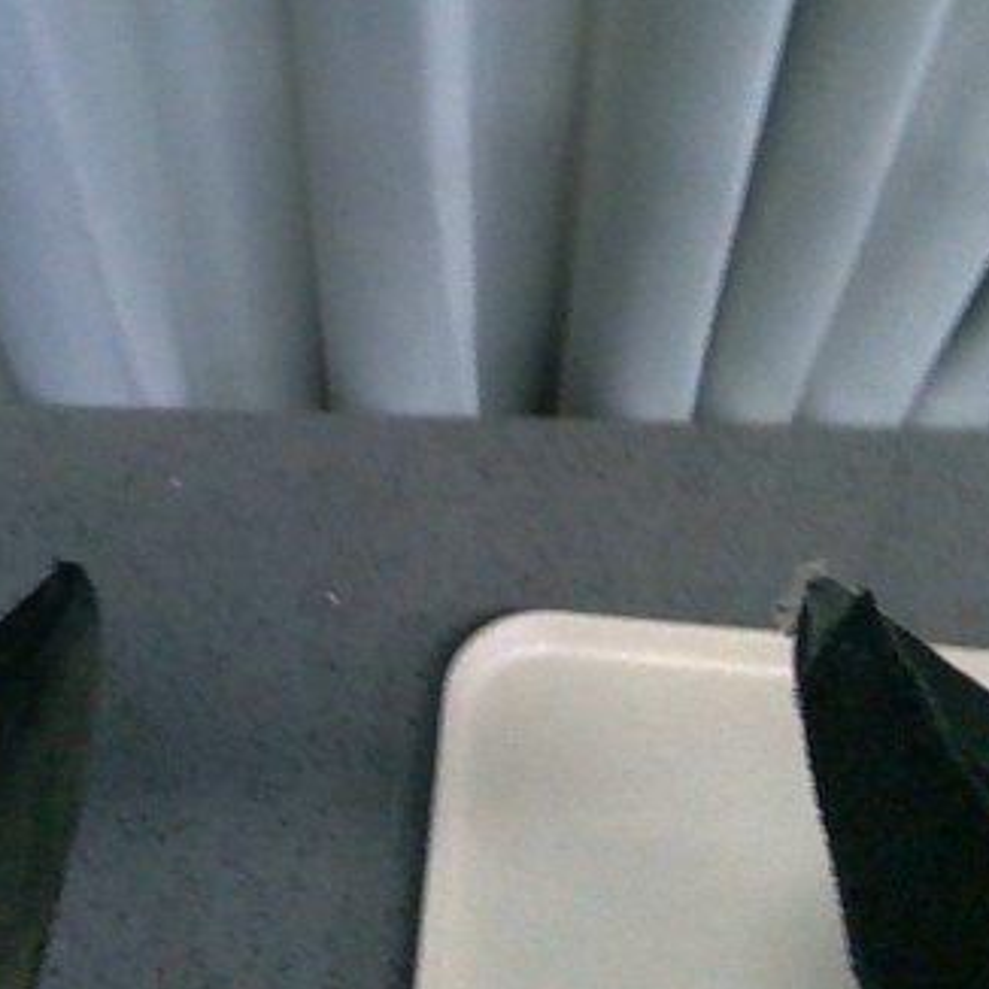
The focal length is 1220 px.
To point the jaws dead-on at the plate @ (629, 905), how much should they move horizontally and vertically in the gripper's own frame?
The in-plane displacement from the gripper axis to the plate @ (629, 905) amounts to 72 mm right and 221 mm down.

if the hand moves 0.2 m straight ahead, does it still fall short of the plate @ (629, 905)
No.

